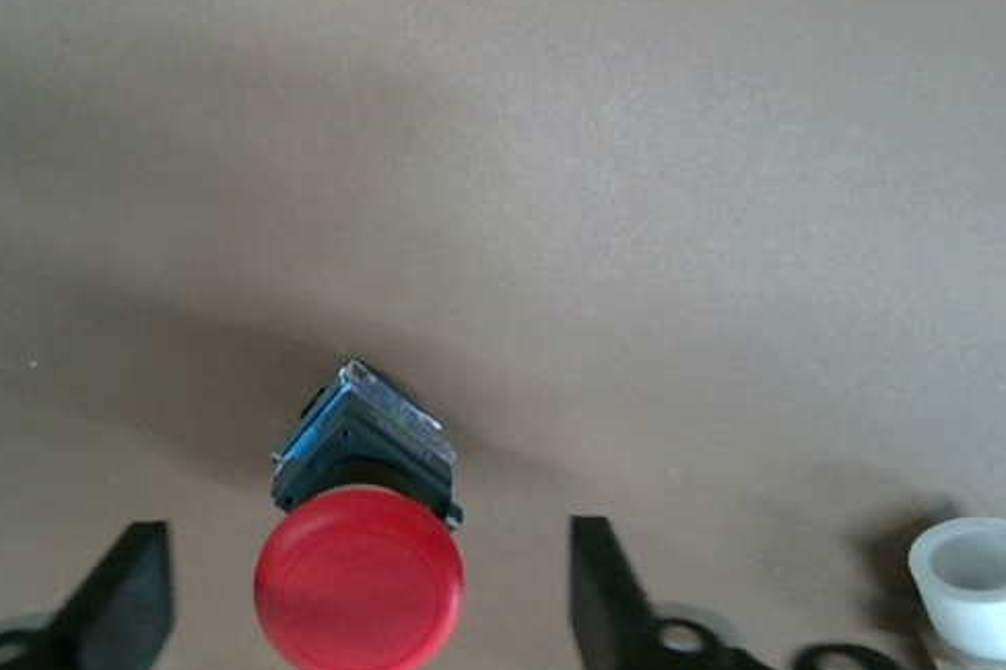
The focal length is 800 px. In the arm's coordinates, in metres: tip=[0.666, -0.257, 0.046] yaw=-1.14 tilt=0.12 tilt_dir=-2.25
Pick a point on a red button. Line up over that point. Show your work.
Red button: at (359, 584)
Going straight down, the gripper lands at: (372, 548)
Error right in the image ≈ -0.002 m
Error up in the image ≈ 0.006 m, after correcting for the viewing angle (in raw pixels, the point is below the landing spot)
Image right, in the arm's axes = (cos(yaw), sin(yaw)) = (cos(-1.14), sin(-1.14)) = (0.418, -0.909)
Image up, in the arm's axes = (-sin(yaw), cos(yaw)) = (0.909, 0.418)
Move = error right × image right + error up × image up = -0.002 × (0.418, -0.909) + 0.006 × (0.909, 0.418) = (0.005, 0.004) m
Target = tip + move = (0.666, -0.257) + (0.005, 0.004) = (0.671, -0.253) m
Length of the move = √(0.005² + 0.004²) = 0.006 m
Lined up before the move (within 0.02 m)? 0.006 < 0.02, so yes
